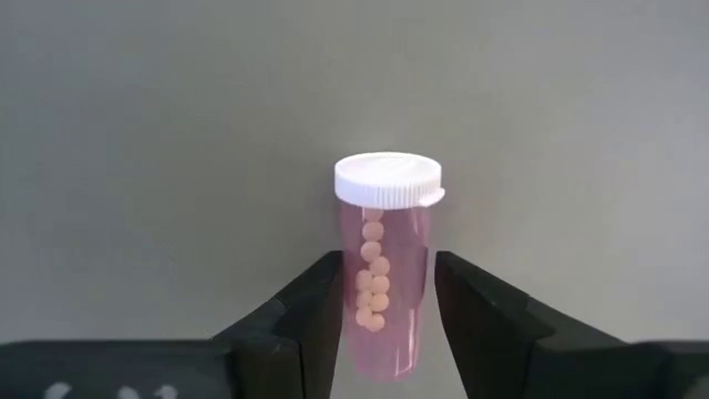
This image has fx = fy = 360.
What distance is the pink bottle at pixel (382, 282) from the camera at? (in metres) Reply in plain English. Estimated at 0.098 m.
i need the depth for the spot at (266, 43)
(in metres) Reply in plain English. Somewhere near 0.086 m.
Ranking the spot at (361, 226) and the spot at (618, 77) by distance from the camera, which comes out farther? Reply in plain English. The spot at (618, 77) lies farther out.
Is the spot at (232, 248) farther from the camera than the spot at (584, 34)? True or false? false
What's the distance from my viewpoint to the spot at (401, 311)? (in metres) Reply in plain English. 0.102 m or so.
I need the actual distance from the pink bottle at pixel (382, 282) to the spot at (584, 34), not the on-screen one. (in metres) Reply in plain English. Approximately 0.108 m.
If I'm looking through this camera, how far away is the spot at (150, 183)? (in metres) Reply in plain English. Looks like 0.086 m.
